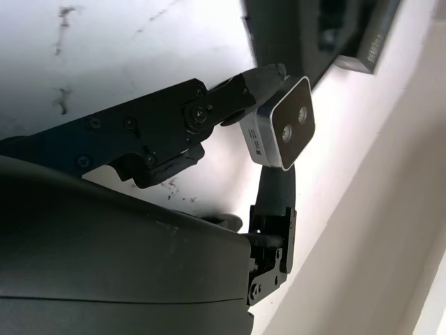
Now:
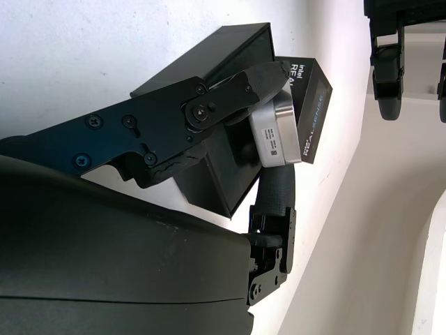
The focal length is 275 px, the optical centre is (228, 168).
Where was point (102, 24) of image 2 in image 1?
out of view
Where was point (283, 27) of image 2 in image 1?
out of view
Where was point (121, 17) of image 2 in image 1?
out of view
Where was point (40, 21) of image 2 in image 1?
out of view
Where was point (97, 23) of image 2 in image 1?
out of view
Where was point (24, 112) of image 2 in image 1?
out of view
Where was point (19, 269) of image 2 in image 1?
on the gripper
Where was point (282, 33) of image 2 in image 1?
out of view
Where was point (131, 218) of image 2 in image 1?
on the gripper
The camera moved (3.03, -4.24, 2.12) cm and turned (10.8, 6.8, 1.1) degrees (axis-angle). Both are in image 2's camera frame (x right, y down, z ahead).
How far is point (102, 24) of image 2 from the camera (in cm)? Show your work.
Match in image 1: out of view, so can't triangulate
Depth by eye ≈ 11.6 cm
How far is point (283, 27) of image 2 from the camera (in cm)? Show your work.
Match in image 1: out of view, so can't triangulate
Depth by eye ≈ 25.8 cm
